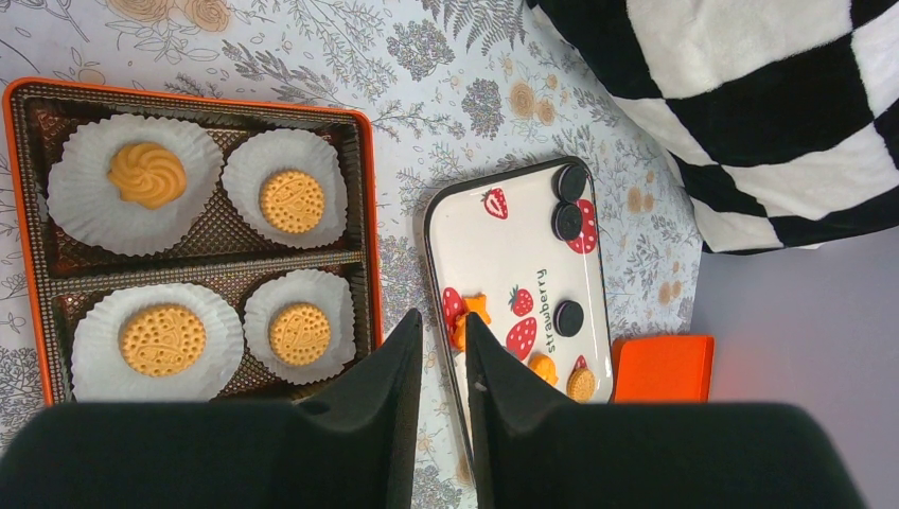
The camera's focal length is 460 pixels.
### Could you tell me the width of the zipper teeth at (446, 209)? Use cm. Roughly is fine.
not in frame

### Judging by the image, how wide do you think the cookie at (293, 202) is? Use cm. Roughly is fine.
5 cm

